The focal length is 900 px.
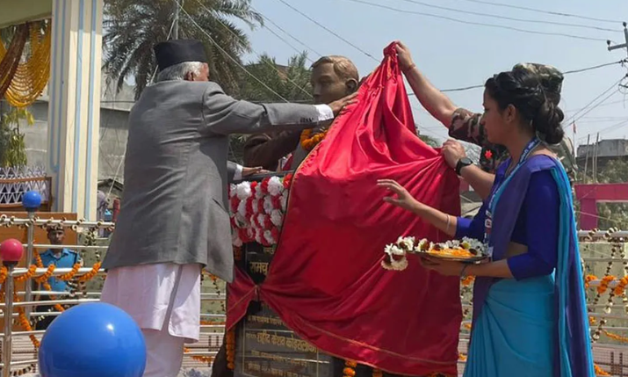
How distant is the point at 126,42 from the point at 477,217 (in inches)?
926

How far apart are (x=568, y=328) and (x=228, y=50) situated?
2348cm

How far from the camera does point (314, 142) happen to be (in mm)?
4009

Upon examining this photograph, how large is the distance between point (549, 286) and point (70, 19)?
1064 cm

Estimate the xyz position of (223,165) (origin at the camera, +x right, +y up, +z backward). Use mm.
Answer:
(-363, 91, -3604)

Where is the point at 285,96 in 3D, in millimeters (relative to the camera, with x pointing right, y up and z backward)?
(-873, 2771, -27049)

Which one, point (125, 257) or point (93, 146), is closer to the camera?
point (125, 257)

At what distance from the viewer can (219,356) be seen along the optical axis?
4.43 metres

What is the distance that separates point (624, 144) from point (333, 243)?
42.8m

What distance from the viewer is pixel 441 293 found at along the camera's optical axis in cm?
372

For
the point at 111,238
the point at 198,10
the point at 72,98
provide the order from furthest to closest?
the point at 198,10
the point at 72,98
the point at 111,238

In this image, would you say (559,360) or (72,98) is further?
(72,98)

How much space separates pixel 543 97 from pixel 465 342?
429 cm

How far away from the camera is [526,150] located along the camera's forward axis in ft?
10.1

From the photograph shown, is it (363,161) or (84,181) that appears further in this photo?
(84,181)

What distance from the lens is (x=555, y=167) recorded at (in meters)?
3.01

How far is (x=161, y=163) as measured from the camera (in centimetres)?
345

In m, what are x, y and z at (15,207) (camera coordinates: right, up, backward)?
(-4.35, -0.28, -12.98)

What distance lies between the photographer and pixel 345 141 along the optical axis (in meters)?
3.86

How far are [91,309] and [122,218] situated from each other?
187 centimetres

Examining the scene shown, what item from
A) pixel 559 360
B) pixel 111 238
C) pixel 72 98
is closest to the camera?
pixel 559 360

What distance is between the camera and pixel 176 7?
23949 millimetres

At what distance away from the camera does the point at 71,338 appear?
5.44 feet
